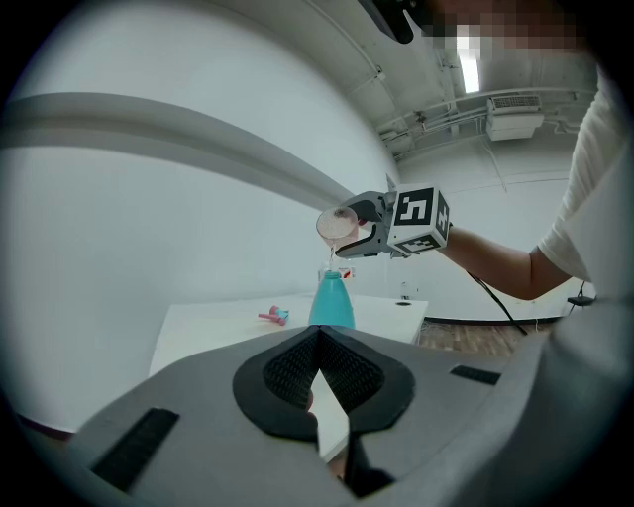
Checking the point at x=386, y=150 against the point at x=289, y=211, the farther from the camera turns out to be the point at x=386, y=150.
The photo places the point at x=408, y=169 at a depth of 235.0 centimetres.
Comparing the point at x=321, y=199 and the point at x=297, y=258, the smaller distance from the camera belongs to the point at x=297, y=258.
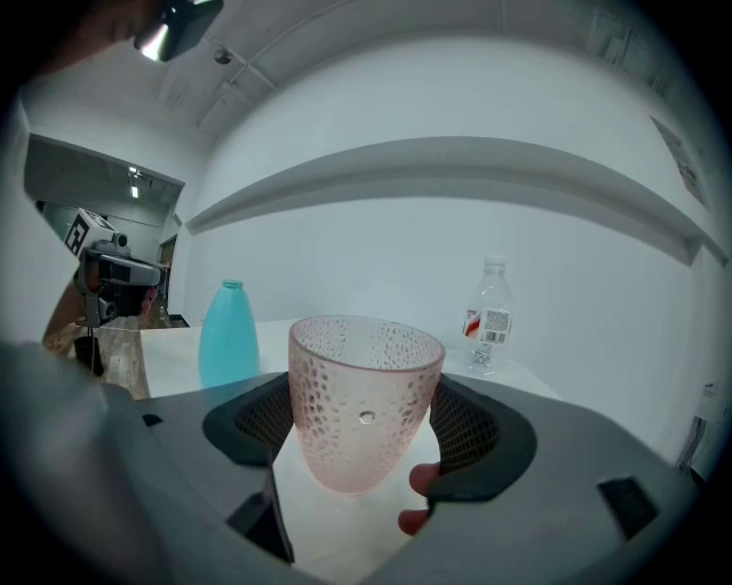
Checking the point at x=448, y=422 against the point at x=379, y=344, the farther from the camera turns out to be the point at x=379, y=344.
The photo places the point at x=432, y=232 at a depth of 60.4 centimetres.
Comparing the point at x=281, y=233 and the point at x=402, y=281, the smaller distance from the camera belongs to the point at x=402, y=281.
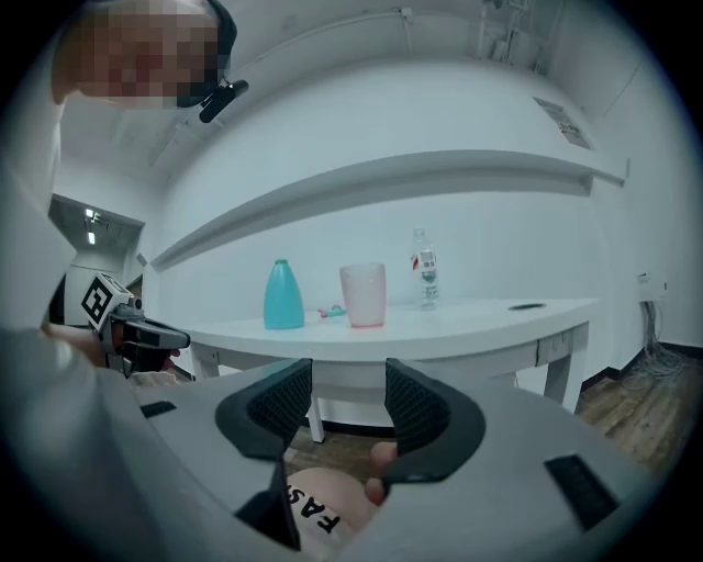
Checking the point at x=466, y=347 against the point at x=218, y=181, the farther from the camera turns out to be the point at x=218, y=181.
The photo places the point at x=421, y=386 at a depth of 6.2 centimetres.
Comparing the point at x=229, y=152 and the point at x=449, y=356, the smaller distance from the camera belongs to the point at x=449, y=356.
